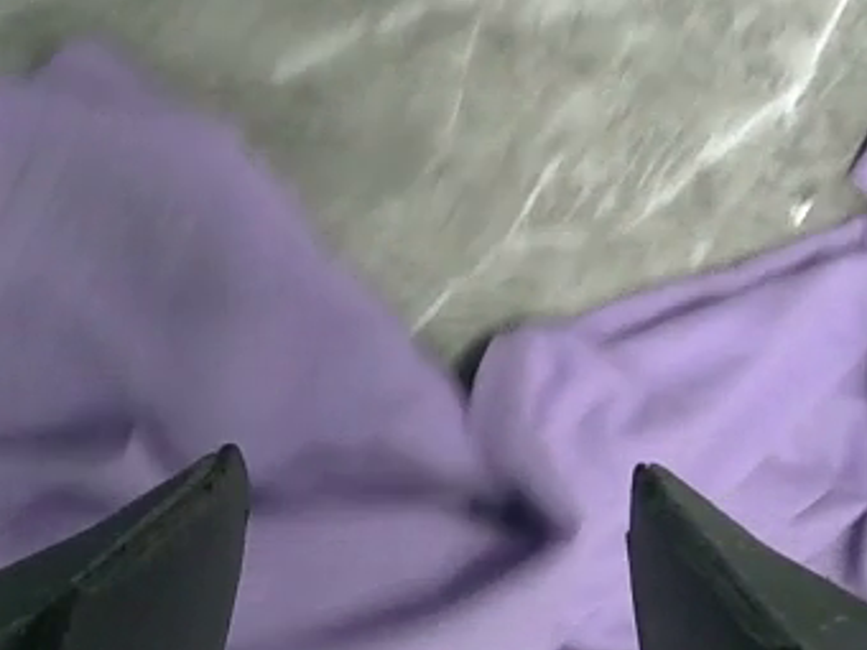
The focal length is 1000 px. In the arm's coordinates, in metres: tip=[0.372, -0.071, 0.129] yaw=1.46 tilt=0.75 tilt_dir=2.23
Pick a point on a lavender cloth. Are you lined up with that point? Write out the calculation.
Lavender cloth: pixel (118, 304)
Where the gripper would land if lowered vertically: (209, 301)
Gap right in the picture ≈ -0.019 m
Gap up in the picture ≈ 0.002 m
Picture right, in the arm's axes = (cos(yaw), sin(yaw)) = (cos(1.46), sin(1.46)) = (0.111, 0.994)
Picture up, in the arm's axes = (-sin(yaw), cos(yaw)) = (-0.994, 0.111)
Move = gap right × picture right + gap up × picture up = -0.019 × (0.111, 0.994) + 0.002 × (-0.994, 0.111) = (-0.004, -0.019) m
New position = tip + move = (0.372, -0.071) + (-0.004, -0.019) = (0.368, -0.090) m
Distance to move = √((-0.004)² + (-0.019)²) = 0.019 m
Lined up (within 0.02 m)? 0.019 < 0.02, so yes
